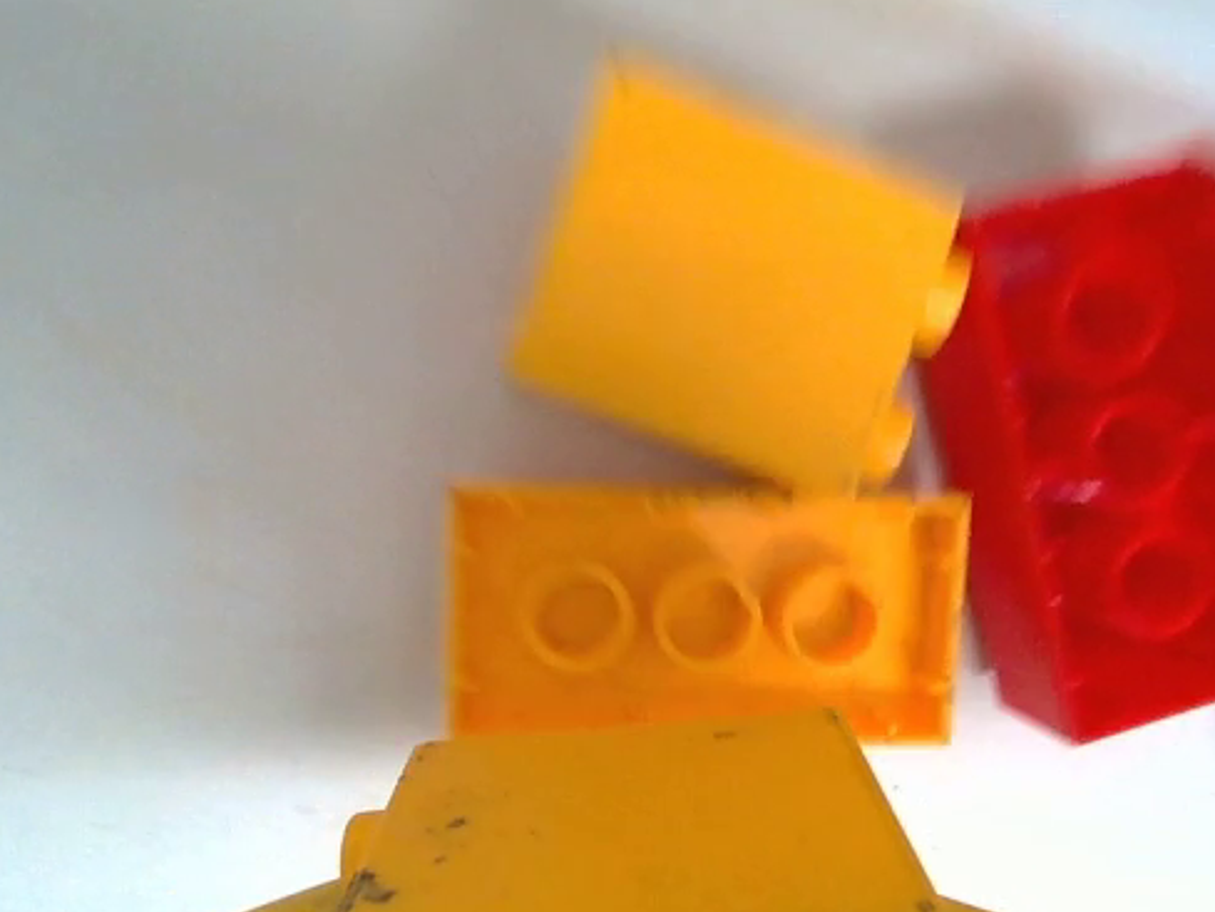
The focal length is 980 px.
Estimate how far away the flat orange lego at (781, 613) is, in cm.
11.9
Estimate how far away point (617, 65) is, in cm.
12.2
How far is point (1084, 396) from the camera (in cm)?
11.3
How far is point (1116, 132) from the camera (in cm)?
12.9
